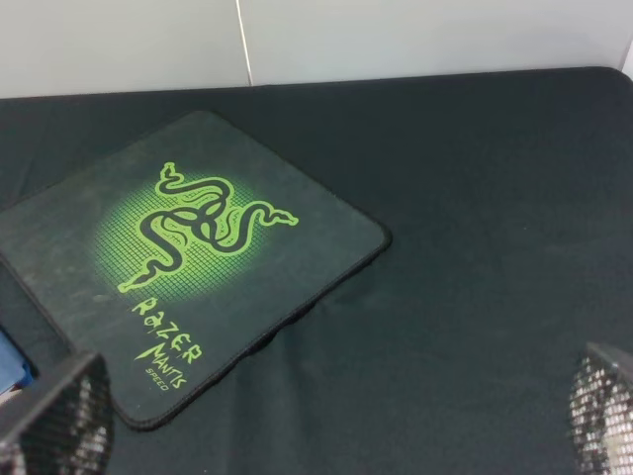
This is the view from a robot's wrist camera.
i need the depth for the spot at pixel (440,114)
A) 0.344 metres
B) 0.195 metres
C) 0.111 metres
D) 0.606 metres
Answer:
D
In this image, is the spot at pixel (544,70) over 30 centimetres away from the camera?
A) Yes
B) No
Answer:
A
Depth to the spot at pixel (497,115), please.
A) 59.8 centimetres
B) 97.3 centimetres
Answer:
A
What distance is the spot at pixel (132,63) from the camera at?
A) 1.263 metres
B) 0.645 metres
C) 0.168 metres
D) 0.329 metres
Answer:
B
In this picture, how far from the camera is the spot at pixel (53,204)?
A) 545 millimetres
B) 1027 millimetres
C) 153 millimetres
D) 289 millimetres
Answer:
A
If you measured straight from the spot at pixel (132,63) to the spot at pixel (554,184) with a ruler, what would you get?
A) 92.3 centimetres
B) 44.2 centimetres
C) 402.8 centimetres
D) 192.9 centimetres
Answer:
B
